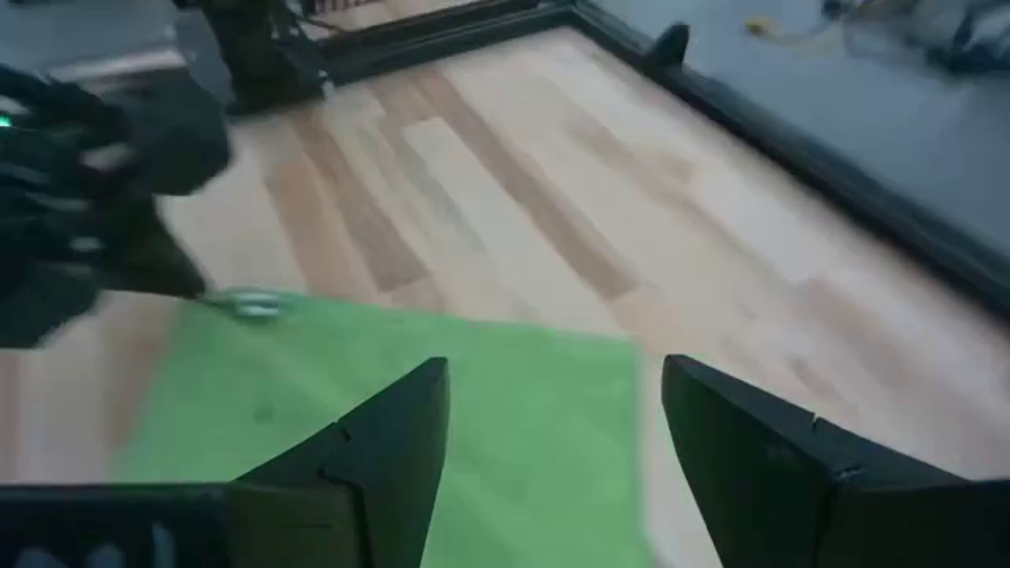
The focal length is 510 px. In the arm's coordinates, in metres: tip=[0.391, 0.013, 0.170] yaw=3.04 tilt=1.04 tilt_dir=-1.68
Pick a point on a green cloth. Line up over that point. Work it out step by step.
Green cloth: pixel (261, 379)
Where the gripper would land: (521, 560)
Error right in the image ≈ -0.162 m
Error up in the image ≈ 0.101 m
Image right, in the arm's axes = (cos(yaw), sin(yaw)) = (cos(3.04), sin(3.04)) = (-0.995, 0.101)
Image up, in the arm's axes = (-sin(yaw), cos(yaw)) = (-0.101, -0.995)
Move = error right × image right + error up × image up = -0.162 × (-0.995, 0.101) + 0.101 × (-0.101, -0.995) = (0.151, -0.117) m
Goal = tip + move = (0.391, 0.013) + (0.151, -0.117) = (0.542, -0.104) m
Length of the move = √(0.151² + (-0.117)²) = 0.191 m
Lined up to begin with (within 0.02 m)? 0.191 ≥ 0.02, so no
